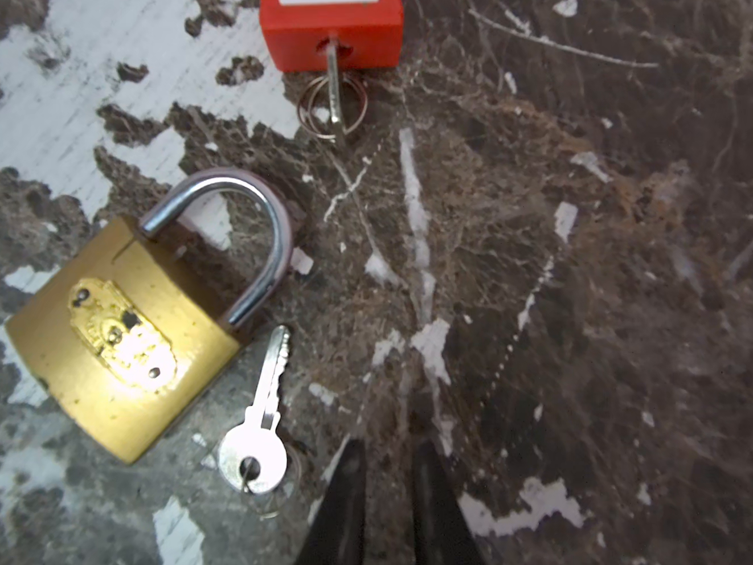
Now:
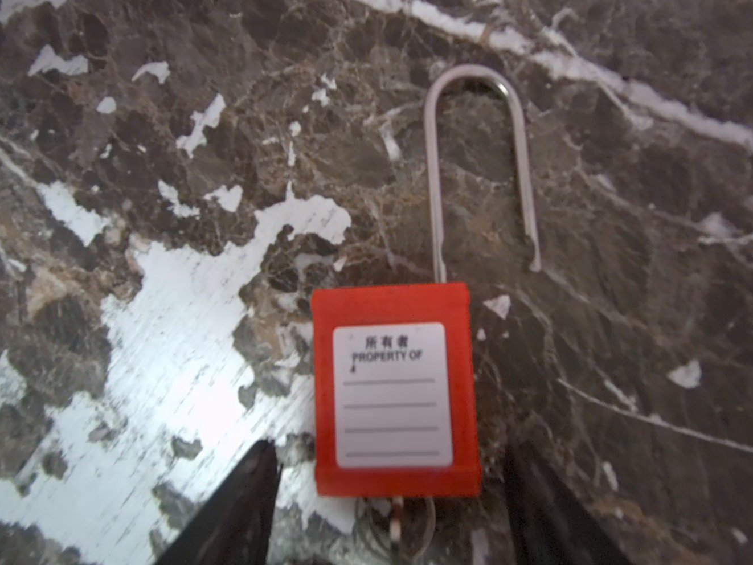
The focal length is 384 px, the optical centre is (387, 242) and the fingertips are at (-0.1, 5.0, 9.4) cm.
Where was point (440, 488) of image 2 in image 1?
[368, 18]
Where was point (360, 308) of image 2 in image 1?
out of view
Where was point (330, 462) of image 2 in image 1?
[273, 1]
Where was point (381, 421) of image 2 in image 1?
out of view
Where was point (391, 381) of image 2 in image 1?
out of view
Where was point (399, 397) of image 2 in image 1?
out of view
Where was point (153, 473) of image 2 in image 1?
[98, 96]
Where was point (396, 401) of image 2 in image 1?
out of view
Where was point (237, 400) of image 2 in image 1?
[184, 30]
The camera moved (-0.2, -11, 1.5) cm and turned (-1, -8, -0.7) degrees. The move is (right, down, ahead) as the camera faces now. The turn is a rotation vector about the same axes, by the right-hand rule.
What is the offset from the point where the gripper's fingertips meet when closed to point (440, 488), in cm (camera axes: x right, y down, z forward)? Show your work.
In image 1: (368, 18)
Lens distortion: small
With the camera's turn undone = (368, 18) rotated by (1, 8, 0.7) degrees = (425, 8)
Shift in y = 8 - 488 = -480 px
Pixels from centre = 8 - 242 = -234 px
Depth = (focal length * move down - pixels from centre * move ahead) / shift = (384 * (-11) - (-234) * 1.5) / (-480) = (-4224 - (-351)) / (-480) = -3873 / (-480) = 8.1 cm
Right of the camera ~ 1.1 cm
Down from the camera ~ 4.8 cm
From the fingertips = (right, down, depth) - fingertips = (1.1, 4.8, 8.1) - (-0.1, 5.0, 9.4) = (1.2, -0.2, -1.3) cm
Between the fingers? yes
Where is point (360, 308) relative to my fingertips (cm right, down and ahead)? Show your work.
In image 1: out of view, so can't triangulate
Depth ~ 9.3 cm
Right of the camera = (x - centre x) * depth / focal length = (360 - 387) * 9.3 / 384 = -0.7 cm
Down from the camera = (y - centre y) * depth / focal length = (308 - 242) * 9.3 / 384 = 1.6 cm
From the fingertips = (right, down, depth) - fingertips = (-0.7, 1.6, 9.3) - (-0.1, 5.0, 9.4) = (-0.6, -3.4, -0.1) cm
Between the fingers? no
